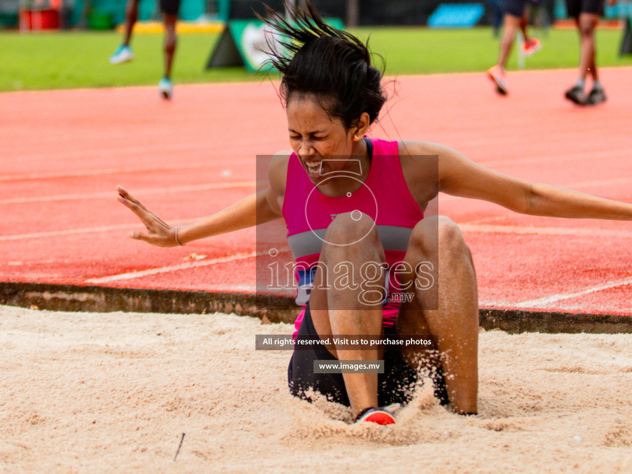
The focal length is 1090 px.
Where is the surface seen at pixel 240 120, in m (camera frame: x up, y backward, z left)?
(1.06, -9.95, 0.68)

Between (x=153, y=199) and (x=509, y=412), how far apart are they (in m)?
3.45

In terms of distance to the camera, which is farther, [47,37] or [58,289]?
[47,37]

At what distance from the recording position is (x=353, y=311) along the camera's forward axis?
2.42 meters

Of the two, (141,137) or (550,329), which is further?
(141,137)

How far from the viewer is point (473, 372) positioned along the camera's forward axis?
100 inches

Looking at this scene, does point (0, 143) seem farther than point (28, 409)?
Yes

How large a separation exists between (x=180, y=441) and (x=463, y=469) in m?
0.67

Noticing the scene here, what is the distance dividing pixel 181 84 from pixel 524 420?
12.1m

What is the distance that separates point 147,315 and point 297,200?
4.08ft

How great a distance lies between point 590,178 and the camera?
6.19 metres

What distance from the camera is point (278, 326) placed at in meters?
3.57

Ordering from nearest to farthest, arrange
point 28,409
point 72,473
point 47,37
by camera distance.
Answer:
point 72,473 → point 28,409 → point 47,37

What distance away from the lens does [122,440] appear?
2.50 metres

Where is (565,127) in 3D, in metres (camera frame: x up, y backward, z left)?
(0.91, -9.05, -2.07)

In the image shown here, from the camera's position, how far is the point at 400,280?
2.55m

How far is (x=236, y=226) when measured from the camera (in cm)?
280

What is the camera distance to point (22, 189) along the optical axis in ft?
20.2

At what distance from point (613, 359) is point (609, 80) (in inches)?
481

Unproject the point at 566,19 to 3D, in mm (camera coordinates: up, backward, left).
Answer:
(10996, -55296, -12664)

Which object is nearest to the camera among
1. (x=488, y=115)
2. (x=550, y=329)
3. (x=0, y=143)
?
(x=550, y=329)

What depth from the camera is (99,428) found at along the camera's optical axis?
8.48ft

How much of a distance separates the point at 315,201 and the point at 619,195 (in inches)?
132
